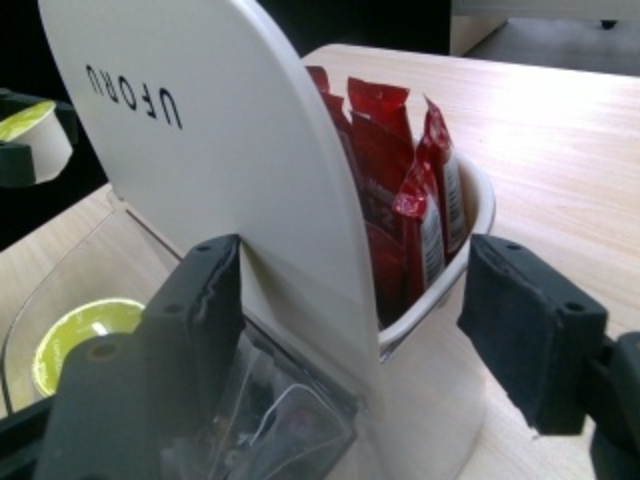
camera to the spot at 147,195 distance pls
136 mm
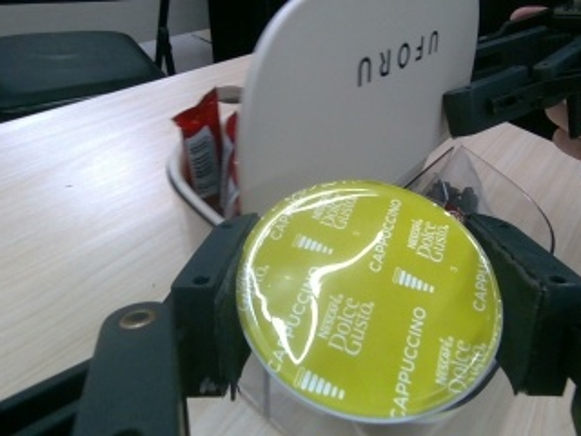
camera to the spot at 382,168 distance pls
174 mm
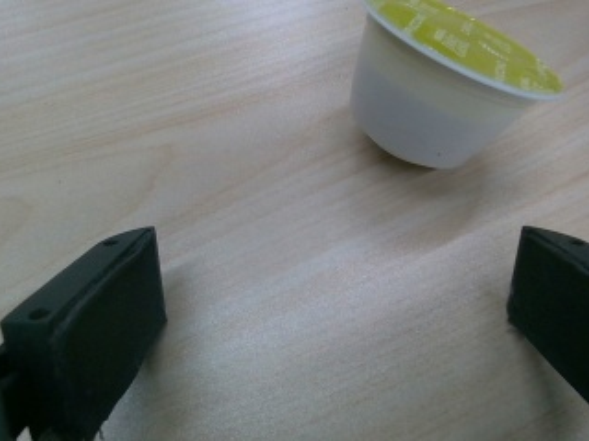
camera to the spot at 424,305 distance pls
112 mm
